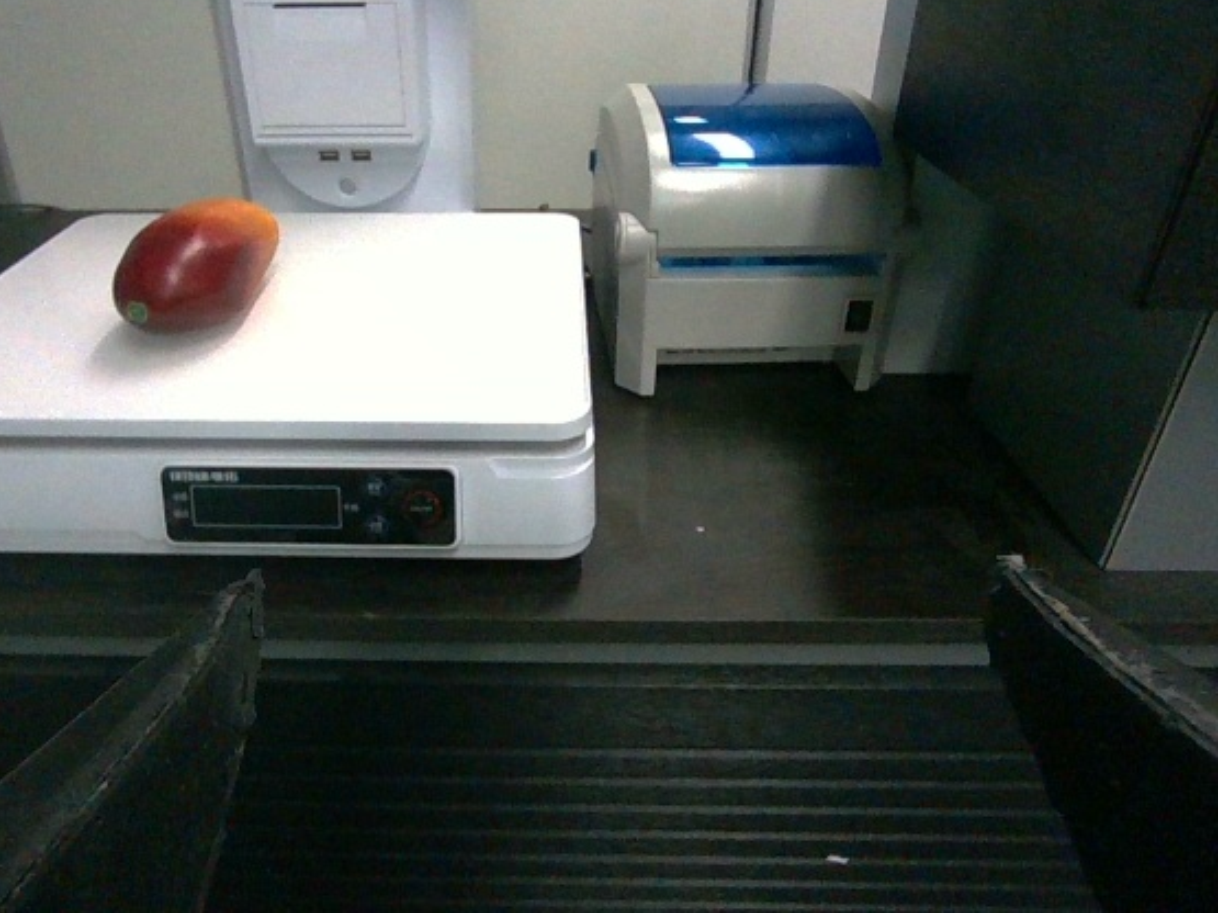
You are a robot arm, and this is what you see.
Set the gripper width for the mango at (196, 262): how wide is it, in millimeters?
about 74 mm

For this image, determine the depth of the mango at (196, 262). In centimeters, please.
about 42.3 cm

